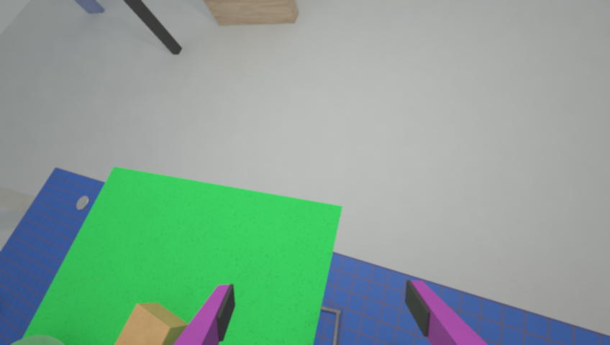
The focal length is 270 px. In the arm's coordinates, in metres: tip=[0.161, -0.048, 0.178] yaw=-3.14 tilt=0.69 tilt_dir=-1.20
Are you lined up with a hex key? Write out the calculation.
Hex key: at (337, 320)
Going straight down, the gripper lands at: (348, 292)
Offset right in the picture ≈ -0.014 m
Offset up in the picture ≈ -0.026 m
Picture right, in the arm's axes = (cos(yaw), sin(yaw)) = (cos(-3.14), sin(-3.14)) = (-1.000, -0.002)
Picture up, in the arm's axes = (-sin(yaw), cos(yaw)) = (0.002, -1.000)
Move = offset right × picture right + offset up × picture up = -0.014 × (-1.000, -0.002) + (-0.026) × (0.002, -1.000) = (0.014, 0.026) m
Goal = tip + move = (0.161, -0.048) + (0.014, 0.026) = (0.175, -0.022) m
Length of the move = √(0.014² + 0.026²) = 0.030 m
Lined up (within 0.02 m)? 0.030 ≥ 0.02, so no
